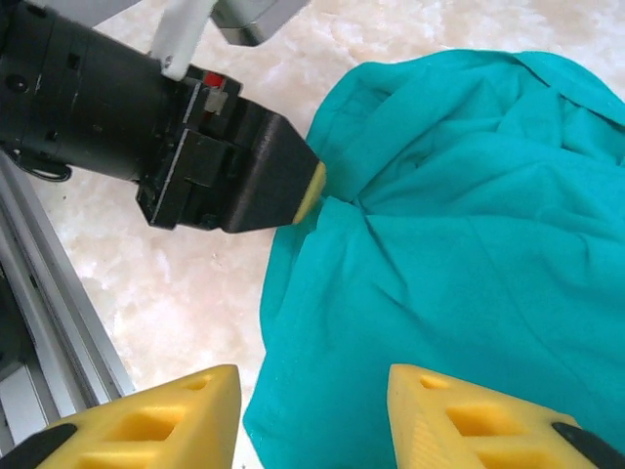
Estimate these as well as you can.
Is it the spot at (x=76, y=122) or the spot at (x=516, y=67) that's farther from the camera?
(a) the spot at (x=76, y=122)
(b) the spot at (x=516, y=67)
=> b
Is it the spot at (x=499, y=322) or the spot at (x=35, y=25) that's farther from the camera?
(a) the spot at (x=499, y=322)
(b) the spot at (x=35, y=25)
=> a
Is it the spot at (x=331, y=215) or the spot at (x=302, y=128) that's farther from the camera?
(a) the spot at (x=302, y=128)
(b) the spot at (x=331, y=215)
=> a
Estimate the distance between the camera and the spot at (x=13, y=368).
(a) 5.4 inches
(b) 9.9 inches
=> b
